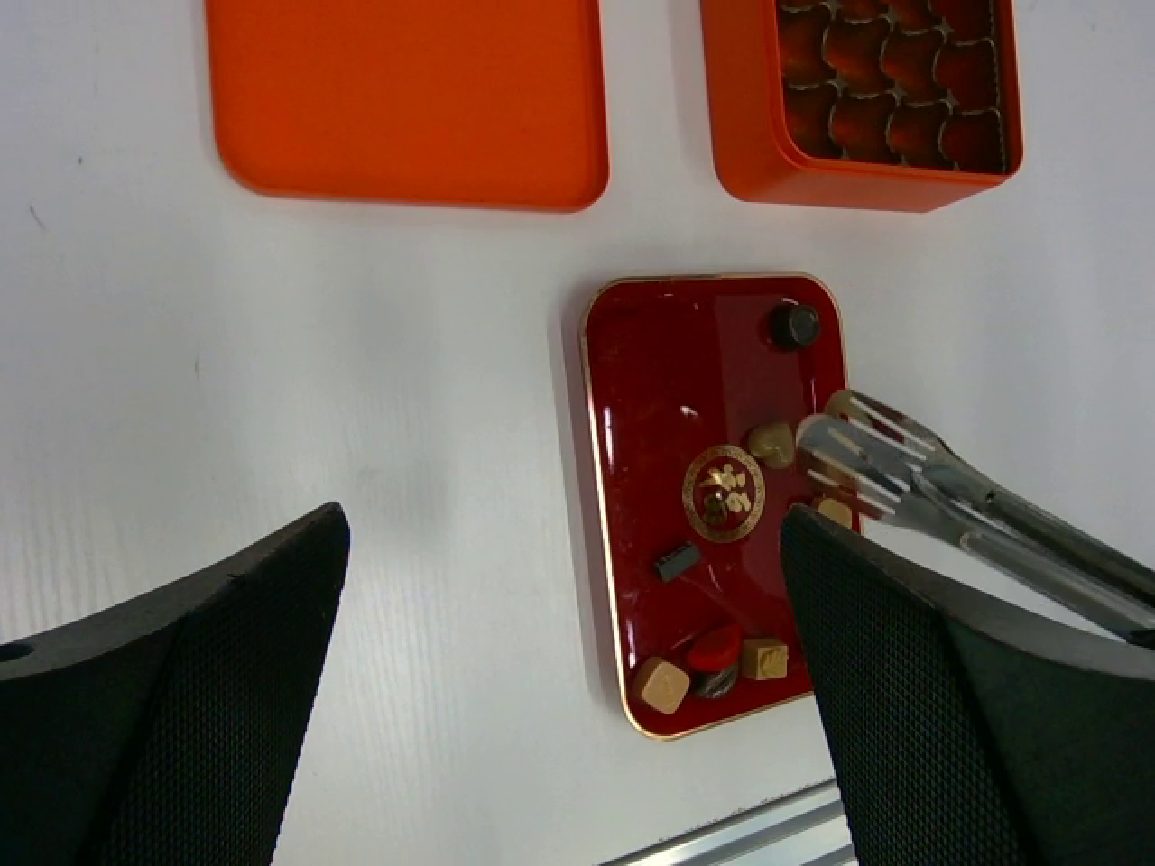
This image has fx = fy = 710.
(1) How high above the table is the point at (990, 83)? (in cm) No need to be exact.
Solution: around 5 cm
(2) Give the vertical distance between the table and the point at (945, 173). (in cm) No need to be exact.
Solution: around 6 cm
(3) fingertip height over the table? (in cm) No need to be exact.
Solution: around 20 cm
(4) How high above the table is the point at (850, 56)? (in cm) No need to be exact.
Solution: around 4 cm
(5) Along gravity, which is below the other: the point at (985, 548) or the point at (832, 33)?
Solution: the point at (832, 33)
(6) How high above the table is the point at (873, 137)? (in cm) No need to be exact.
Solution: around 4 cm
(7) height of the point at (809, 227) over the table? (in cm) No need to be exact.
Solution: around 0 cm
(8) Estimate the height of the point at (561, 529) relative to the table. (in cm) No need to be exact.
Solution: around 0 cm
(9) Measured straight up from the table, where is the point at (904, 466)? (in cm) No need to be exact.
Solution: around 10 cm
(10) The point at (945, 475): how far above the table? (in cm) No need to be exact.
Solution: around 12 cm
